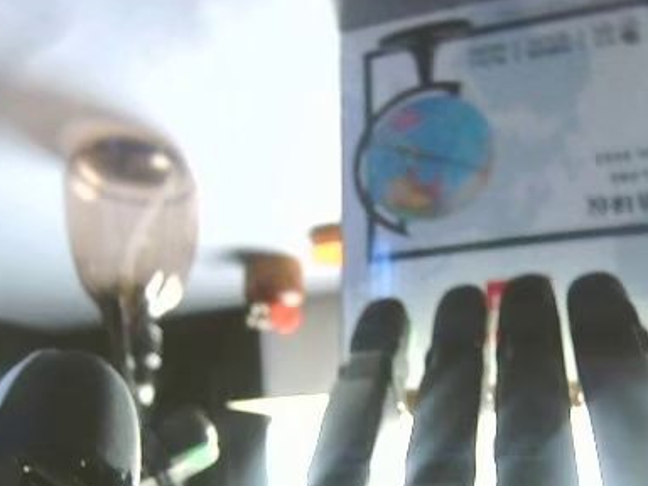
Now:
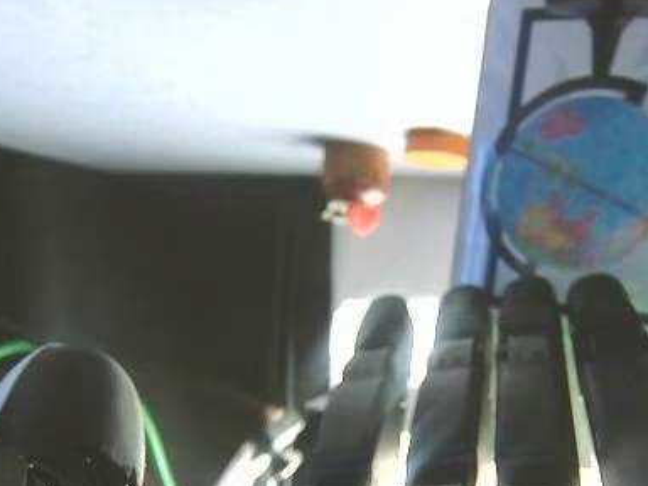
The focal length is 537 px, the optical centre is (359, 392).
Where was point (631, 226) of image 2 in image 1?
[472, 178]
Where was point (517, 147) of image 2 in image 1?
[375, 142]
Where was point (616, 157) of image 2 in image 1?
[450, 133]
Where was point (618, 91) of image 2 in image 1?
[441, 91]
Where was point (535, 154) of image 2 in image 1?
[390, 144]
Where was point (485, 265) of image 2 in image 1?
[365, 232]
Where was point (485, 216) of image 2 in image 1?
[359, 196]
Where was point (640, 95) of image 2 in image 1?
[457, 90]
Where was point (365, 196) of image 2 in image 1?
[284, 297]
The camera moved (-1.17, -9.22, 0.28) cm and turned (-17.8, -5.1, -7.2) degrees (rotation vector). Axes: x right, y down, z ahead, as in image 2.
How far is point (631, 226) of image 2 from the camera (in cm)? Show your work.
Match in image 1: (472, 178)
Lens distortion: small
With the camera's turn undone = (472, 178) rotated by (17.8, 5.1, 7.2) degrees = (596, -36)
Disparity in y = -36 − 226 = -262 px
Pixels from centre = -36 − 392 = -428 px
Depth = (focal length × move down − pixels from centre × move ahead) ÷ disparity = (537 × (-9.22) − (-428) × 0.28) ÷ (-262) = (-4951.14 − (-119.84)) ÷ (-262) = -4831.3 ÷ (-262) = 18.4 cm
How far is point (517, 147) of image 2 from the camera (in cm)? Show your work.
Match in image 1: (375, 142)
Lens distortion: small
With the camera's turn undone = (375, 142) rotated by (17.8, 5.1, 7.2) degrees = (484, -100)
Disparity in y = -100 − 147 = -247 px
Pixels from centre = -100 − 392 = -492 px
Depth = (focal length × move down − pixels from centre × move ahead) ÷ disparity = (537 × (-9.22) − (-492) × 0.28) ÷ (-247) = (-4951.14 − (-137.76)) ÷ (-247) = -4813.38 ÷ (-247) = 19.5 cm
